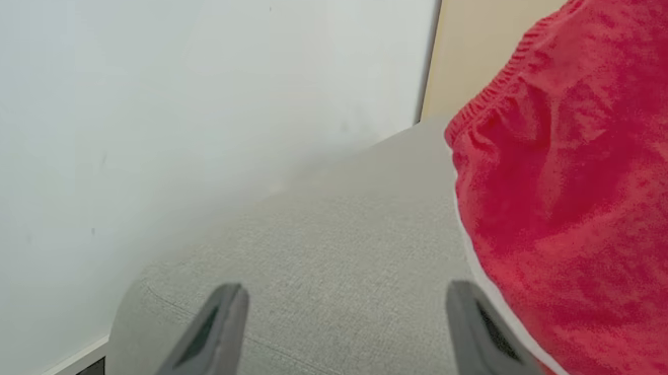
Input: camera to the surface at x=338, y=196 longer than camera to the surface at x=484, y=162?
Output: Yep
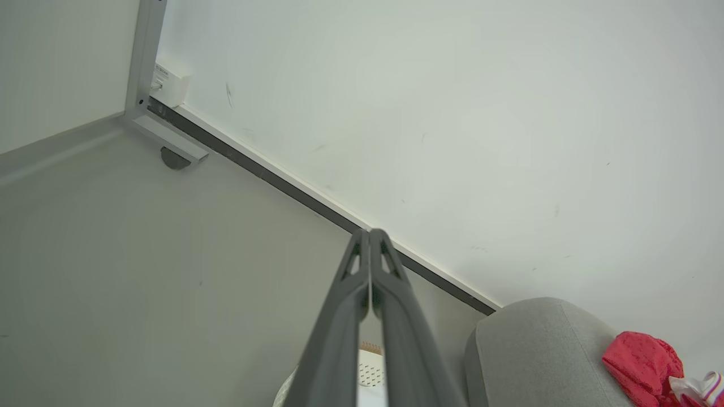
Input: camera to the surface at x=72, y=118 longer than camera to the surface at x=161, y=181?
Output: Nope
